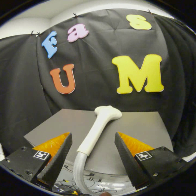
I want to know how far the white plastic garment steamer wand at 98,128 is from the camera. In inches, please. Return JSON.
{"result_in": 9.5}
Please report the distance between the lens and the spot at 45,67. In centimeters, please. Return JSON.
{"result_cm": 75.1}
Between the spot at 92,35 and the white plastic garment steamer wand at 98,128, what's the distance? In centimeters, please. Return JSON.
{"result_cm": 72.5}
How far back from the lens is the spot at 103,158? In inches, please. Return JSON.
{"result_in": 6.8}
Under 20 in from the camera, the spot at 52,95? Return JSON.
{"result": false}
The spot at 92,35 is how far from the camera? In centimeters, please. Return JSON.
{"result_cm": 51.8}
